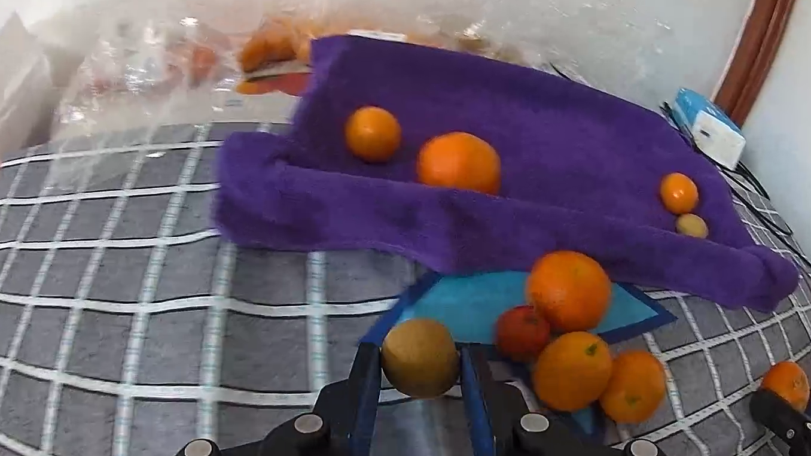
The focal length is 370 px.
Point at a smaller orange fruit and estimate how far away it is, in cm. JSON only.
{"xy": [373, 131], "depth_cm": 19.4}
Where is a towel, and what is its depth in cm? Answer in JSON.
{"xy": [586, 158], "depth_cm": 26.8}
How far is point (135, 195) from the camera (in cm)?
16.7
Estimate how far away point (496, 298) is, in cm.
16.7
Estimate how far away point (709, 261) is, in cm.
17.7
